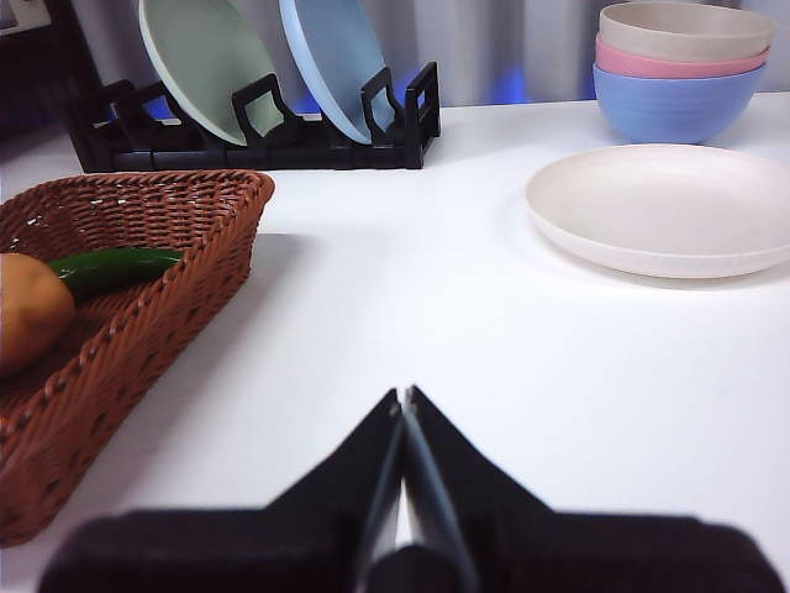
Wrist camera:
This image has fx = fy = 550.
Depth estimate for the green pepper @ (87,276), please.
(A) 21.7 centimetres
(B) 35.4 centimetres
B
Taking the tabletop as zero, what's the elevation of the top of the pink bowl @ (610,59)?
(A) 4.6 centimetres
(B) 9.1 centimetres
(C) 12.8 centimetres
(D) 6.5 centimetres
B
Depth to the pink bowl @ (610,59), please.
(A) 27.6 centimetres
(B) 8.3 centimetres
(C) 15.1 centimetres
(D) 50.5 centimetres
D
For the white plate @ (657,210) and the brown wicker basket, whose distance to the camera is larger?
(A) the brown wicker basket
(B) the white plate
B
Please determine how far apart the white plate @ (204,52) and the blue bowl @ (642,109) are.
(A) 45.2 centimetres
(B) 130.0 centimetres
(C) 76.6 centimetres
A
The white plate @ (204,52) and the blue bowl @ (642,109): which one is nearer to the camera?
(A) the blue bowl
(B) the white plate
A
